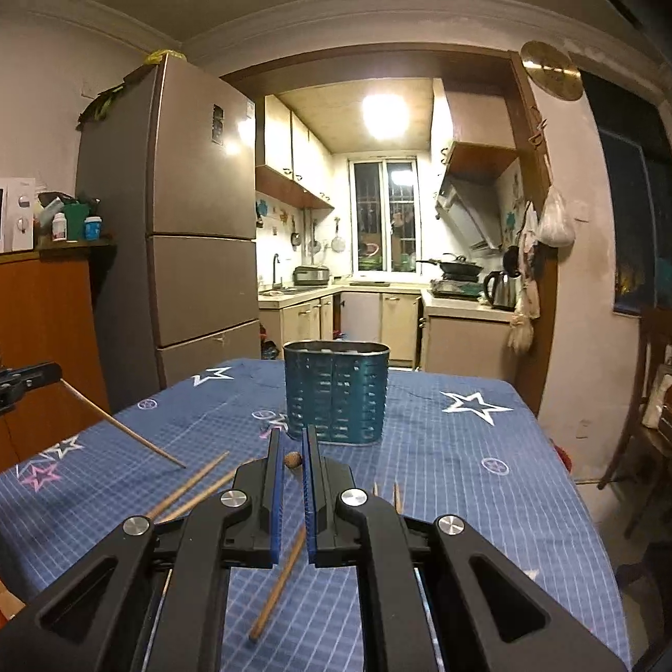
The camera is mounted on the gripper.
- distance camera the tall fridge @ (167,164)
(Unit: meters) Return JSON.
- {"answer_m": 0.810}
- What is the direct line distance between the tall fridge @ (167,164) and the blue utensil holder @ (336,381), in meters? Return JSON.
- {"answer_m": 0.855}
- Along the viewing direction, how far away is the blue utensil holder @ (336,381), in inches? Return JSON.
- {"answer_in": 16.9}
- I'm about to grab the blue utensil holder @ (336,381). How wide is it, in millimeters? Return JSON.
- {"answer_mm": 143}
